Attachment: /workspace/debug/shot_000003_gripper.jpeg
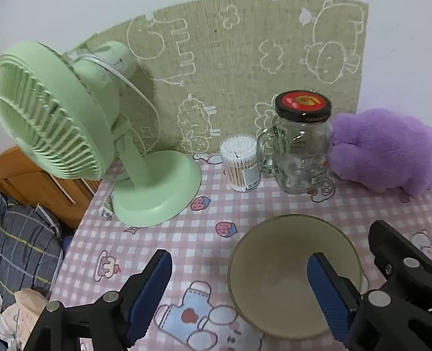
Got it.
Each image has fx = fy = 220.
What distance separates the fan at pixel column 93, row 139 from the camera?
18.1 cm
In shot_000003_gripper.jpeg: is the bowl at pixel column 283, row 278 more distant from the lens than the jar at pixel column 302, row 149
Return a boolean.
false
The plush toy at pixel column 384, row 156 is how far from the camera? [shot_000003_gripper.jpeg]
25.5 cm
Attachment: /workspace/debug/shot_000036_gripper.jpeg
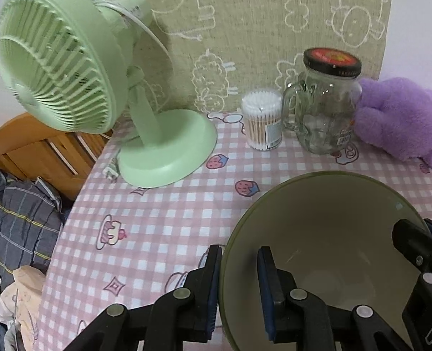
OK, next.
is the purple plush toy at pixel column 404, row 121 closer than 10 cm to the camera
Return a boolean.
false
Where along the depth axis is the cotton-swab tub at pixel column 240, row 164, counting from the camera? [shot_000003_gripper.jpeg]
30.5 cm
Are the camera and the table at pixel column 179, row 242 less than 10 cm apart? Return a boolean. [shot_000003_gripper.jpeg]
false
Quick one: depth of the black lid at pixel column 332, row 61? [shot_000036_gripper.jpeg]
19.6 cm
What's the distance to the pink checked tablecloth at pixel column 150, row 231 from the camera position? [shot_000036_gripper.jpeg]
26.6 cm
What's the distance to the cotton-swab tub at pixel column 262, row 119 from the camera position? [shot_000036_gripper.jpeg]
27.5 cm
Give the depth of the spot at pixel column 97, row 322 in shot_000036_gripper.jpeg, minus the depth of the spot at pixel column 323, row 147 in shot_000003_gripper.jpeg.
-20.0 cm
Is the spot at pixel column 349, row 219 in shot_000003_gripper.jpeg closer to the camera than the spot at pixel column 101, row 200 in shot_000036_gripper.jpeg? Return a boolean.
true
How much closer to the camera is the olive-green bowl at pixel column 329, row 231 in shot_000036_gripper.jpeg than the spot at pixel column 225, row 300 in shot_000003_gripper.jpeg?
9.3 cm
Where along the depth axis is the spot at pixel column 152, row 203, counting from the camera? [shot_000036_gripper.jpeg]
29.4 cm
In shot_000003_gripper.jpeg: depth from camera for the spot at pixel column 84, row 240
33.5 cm
